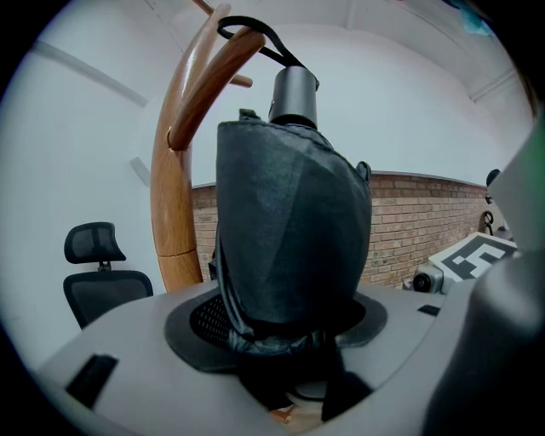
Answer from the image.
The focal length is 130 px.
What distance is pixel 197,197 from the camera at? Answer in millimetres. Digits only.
829
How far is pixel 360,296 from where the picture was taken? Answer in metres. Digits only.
0.063
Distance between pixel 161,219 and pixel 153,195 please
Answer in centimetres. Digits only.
1.8
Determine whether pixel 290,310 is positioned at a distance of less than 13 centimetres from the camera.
yes
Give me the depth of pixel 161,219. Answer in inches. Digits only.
2.8
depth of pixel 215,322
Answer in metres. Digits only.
0.069
